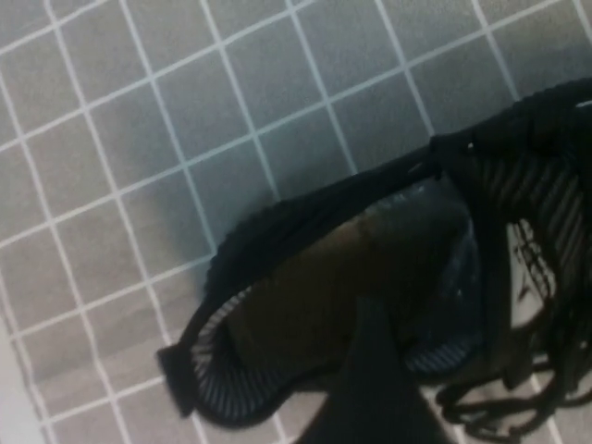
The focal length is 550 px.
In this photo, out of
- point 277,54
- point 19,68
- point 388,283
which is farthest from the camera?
point 19,68

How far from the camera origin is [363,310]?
109mm

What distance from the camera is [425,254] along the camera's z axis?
25.0 cm

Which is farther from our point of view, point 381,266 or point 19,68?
point 19,68

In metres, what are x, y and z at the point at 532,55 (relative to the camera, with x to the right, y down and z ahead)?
(0.109, -0.077, 0.251)

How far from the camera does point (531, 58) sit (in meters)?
0.251

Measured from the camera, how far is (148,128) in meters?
0.285

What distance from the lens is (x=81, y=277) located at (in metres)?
0.291

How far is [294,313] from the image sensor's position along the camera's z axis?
255 mm

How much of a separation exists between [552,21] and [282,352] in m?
0.191

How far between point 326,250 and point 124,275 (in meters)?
0.106

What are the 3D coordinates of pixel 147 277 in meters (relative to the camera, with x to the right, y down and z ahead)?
(-0.071, 0.025, 0.284)

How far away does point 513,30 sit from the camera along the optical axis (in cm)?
25.3

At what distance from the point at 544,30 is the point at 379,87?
0.247ft

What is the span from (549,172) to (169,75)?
0.185 meters

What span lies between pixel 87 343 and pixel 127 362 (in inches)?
0.93

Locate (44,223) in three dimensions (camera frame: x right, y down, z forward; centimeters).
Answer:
(-12.8, -0.2, 29.5)

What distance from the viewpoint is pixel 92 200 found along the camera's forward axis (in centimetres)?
29.0

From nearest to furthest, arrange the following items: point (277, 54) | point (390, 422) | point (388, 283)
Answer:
point (390, 422) < point (388, 283) < point (277, 54)

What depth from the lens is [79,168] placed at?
0.292 m

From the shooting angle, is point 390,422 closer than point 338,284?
Yes

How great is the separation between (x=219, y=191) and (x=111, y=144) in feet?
0.208

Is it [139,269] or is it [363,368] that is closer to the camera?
[363,368]
